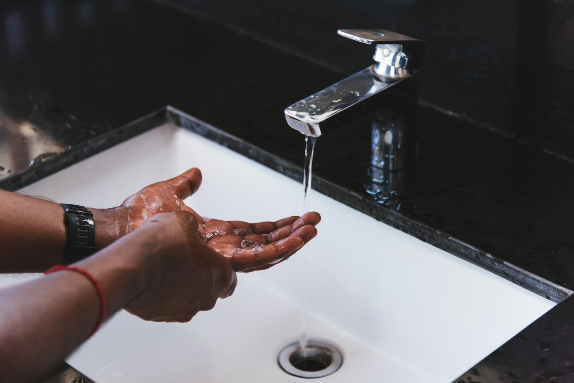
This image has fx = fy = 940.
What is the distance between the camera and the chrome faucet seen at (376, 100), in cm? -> Close to 92.2cm.
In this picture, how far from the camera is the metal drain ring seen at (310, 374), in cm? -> About 95.0cm from the camera.
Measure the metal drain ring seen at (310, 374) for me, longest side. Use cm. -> That's around 6.7cm.
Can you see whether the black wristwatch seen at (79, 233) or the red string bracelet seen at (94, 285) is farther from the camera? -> I'd go with the black wristwatch.
